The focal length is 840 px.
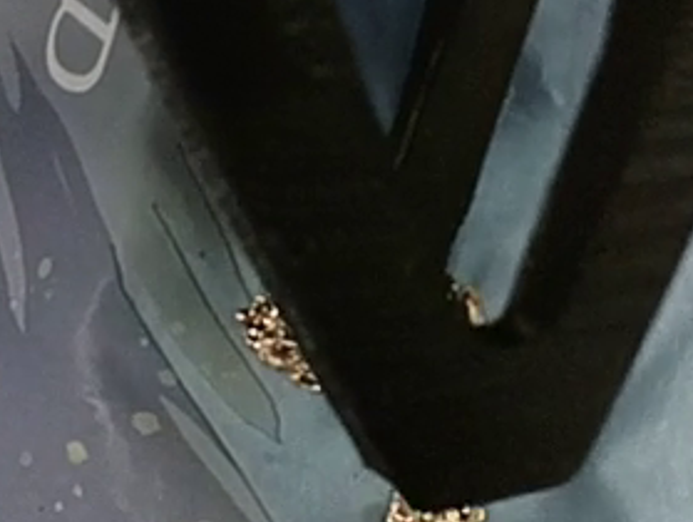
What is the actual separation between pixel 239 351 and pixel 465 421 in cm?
5.1

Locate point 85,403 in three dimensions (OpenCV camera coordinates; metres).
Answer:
(-0.035, 0.020, 0.110)

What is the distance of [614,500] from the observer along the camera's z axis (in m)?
0.098

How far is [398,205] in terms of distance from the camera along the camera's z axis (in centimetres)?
5.2

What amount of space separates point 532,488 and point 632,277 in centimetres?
2.1

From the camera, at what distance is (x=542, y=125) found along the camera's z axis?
10.8cm

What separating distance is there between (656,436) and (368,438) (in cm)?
5.3

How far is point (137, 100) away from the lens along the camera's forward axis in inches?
4.63

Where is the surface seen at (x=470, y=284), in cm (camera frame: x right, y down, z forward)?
(1.6, 0.3, 10.6)

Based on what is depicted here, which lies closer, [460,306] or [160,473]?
[460,306]

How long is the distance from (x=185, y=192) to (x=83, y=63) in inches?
1.09

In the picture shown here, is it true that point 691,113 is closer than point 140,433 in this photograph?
Yes

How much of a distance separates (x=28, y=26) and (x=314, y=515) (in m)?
0.085

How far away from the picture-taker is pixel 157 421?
108 mm

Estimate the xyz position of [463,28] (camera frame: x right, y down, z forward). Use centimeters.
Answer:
(1.3, -2.6, 9.0)

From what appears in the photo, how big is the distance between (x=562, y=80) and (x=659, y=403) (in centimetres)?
4.5

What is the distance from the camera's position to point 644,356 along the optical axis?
10.0cm

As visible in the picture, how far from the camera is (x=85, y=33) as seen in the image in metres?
0.121

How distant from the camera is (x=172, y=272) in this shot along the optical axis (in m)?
0.112

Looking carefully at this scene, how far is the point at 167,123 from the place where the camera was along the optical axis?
0.382 feet
